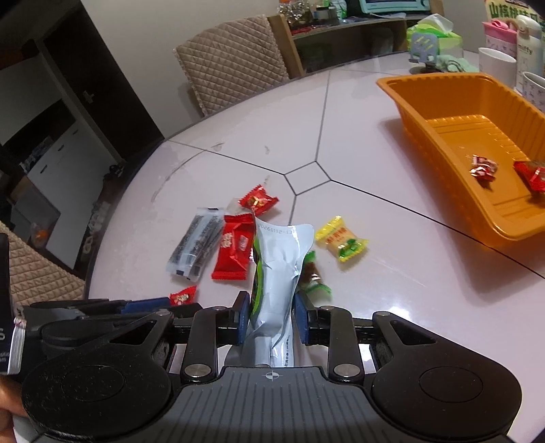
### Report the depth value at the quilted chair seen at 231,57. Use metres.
0.910 m

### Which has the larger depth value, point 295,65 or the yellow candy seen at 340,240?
point 295,65

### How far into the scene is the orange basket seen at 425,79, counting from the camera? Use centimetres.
25.7 cm

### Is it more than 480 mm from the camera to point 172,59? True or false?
true

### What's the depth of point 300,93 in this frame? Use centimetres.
47.2 cm

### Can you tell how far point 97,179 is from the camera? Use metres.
2.255 m

